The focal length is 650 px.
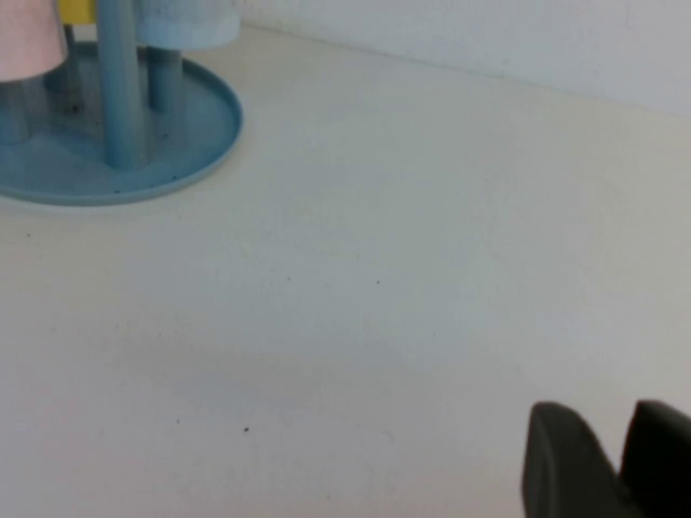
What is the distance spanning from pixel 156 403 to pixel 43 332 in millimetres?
57

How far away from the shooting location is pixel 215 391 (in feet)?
0.877

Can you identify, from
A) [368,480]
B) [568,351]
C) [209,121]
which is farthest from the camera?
[209,121]

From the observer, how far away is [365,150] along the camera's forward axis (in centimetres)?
41.2

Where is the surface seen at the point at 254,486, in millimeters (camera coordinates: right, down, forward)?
(-30, 82, 242)

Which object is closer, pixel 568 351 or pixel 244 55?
pixel 568 351

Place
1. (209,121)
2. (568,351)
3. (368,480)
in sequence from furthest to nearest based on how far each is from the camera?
(209,121)
(568,351)
(368,480)

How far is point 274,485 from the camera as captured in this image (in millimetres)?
244

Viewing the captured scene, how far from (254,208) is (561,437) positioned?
27.1 centimetres

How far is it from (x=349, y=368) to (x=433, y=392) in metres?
0.039

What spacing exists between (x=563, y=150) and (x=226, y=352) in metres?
0.301

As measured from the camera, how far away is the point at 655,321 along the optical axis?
13.92 inches

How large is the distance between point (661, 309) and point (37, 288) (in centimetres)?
31.9

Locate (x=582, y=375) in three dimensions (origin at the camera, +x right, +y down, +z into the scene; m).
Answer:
(0.119, 0.052, 0.315)

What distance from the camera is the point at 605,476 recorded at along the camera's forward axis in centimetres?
8.9

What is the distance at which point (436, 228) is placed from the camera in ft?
1.217

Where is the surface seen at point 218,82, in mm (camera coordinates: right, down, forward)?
(-80, -125, 442)

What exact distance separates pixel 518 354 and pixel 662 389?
7.2cm

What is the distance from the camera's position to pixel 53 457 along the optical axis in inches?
9.24

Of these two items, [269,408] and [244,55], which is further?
[244,55]

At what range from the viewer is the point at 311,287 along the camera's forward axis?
0.318 meters

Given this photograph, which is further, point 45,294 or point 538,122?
point 538,122

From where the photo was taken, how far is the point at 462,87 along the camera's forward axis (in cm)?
50.1
